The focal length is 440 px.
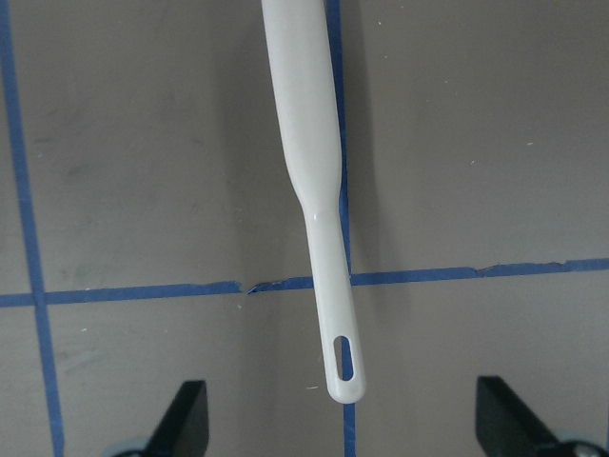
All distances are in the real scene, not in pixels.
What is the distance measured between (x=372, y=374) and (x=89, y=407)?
0.233m

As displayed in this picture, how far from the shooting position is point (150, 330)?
351 mm

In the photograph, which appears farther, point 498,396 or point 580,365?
point 580,365

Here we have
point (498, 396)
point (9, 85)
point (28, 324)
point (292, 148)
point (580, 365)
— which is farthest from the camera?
point (580, 365)

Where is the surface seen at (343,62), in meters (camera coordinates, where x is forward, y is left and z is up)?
(0.331, -0.025, 0.123)

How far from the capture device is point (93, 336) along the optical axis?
0.349 metres

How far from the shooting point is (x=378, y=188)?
1.140ft

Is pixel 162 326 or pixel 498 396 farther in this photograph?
pixel 162 326

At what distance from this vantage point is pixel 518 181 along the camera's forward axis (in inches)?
13.93

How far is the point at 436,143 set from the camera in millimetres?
346

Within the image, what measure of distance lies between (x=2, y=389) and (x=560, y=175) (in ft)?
1.578

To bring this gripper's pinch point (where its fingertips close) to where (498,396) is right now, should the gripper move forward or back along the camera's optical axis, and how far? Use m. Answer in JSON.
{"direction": "back", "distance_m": 0.029}

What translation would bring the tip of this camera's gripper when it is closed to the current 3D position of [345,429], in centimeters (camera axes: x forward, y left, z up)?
(21.5, -2.0, -11.4)

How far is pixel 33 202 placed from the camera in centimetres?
33.1

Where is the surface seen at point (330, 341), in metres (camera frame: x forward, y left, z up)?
(0.277, -0.013, -0.073)

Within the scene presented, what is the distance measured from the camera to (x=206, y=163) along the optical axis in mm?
336

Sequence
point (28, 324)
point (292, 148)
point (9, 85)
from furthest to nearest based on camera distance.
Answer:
point (28, 324)
point (9, 85)
point (292, 148)

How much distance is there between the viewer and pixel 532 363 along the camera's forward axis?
1.237 feet

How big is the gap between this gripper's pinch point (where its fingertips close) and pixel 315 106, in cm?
18.4

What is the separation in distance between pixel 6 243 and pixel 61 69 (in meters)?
0.137

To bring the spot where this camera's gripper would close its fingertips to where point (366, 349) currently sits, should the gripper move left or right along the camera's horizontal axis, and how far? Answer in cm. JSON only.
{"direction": "right", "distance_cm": 3.6}

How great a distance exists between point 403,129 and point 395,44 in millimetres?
64

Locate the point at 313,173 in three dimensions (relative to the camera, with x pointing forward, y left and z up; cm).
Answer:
(28.6, -0.2, 3.4)

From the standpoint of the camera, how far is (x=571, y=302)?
371 mm

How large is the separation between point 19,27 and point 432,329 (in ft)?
1.280

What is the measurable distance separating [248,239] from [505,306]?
0.221 m

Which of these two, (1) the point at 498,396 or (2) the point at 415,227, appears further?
(2) the point at 415,227
